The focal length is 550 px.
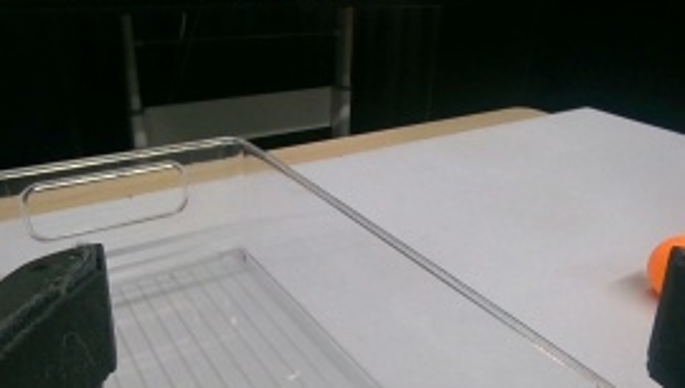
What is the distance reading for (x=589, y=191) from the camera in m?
0.499

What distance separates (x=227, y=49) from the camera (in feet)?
6.237

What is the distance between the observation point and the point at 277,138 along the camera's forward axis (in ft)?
7.542

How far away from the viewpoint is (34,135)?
4.257ft

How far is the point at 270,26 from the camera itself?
1.975 meters

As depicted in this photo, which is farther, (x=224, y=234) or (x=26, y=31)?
(x=26, y=31)

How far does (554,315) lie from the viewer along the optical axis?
0.320 m

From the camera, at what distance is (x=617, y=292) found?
1.137ft

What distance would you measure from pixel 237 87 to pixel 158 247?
1.684 m

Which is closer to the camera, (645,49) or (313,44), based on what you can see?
(645,49)

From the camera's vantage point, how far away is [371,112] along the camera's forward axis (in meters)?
2.586

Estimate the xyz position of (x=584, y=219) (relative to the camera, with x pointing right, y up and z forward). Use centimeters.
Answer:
(19.4, -2.1, 44.4)

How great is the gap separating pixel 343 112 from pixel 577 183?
62.99 inches

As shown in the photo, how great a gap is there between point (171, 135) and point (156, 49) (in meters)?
0.273

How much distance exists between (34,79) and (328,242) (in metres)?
1.241

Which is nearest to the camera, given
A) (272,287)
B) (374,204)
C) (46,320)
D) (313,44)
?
(46,320)

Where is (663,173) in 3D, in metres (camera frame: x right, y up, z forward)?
(0.314, 0.020, 0.545)
